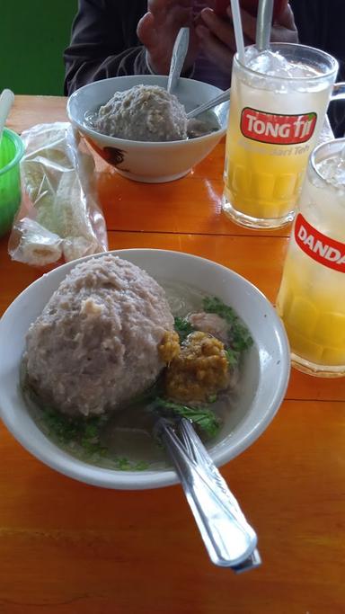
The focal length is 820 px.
Of the pair the spoon in background bowl at (178,58) and the yellow iced drink at (270,136), the one farther out is the spoon in background bowl.
The overall length of the yellow iced drink at (270,136) works out to 14.7 cm.
The width of the large gray meatball at (97,337) is 8.1 cm.
Measured across, the yellow iced drink at (270,136) comes to 6.8 cm.
